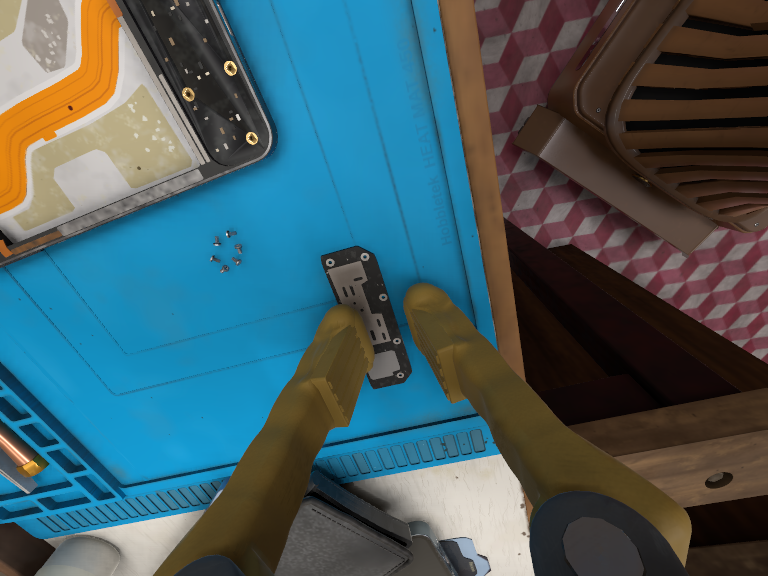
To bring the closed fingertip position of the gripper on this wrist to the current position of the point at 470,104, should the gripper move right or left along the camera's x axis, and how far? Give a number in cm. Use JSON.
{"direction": "right", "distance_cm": 2.6}

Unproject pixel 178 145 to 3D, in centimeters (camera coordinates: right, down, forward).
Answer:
(-6.7, -4.7, 10.7)

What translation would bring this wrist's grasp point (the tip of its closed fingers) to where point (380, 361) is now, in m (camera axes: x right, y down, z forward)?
(-0.003, 0.018, 0.010)

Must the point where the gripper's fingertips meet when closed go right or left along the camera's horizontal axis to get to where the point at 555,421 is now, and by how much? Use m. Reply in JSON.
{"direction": "right", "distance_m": 0.033}

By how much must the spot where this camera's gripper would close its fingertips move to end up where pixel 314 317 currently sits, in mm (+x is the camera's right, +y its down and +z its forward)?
(-31, -3, 2)

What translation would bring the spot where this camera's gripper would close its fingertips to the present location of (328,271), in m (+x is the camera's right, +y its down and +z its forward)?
(-0.023, -0.021, -0.008)

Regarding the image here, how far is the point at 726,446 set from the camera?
202 millimetres

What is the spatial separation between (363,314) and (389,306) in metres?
0.01

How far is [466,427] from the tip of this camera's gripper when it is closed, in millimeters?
72

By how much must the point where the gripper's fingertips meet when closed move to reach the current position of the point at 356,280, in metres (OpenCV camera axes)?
(-0.013, -0.018, -0.007)

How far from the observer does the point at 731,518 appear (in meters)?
0.31

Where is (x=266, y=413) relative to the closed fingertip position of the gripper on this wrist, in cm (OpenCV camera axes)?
(-6.0, 4.7, 2.7)

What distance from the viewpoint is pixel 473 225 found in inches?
4.64

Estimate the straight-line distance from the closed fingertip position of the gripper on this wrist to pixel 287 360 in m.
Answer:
0.05

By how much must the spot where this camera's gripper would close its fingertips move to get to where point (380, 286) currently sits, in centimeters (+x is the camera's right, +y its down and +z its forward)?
(-0.3, -1.6, -0.5)

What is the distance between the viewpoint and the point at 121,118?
104mm

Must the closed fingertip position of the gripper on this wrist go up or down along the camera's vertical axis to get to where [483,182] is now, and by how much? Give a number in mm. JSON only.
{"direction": "up", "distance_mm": 53}

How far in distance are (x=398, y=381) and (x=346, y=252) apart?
66 mm

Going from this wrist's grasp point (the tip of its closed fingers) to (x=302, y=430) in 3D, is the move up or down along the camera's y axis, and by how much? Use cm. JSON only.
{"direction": "down", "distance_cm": 2.5}
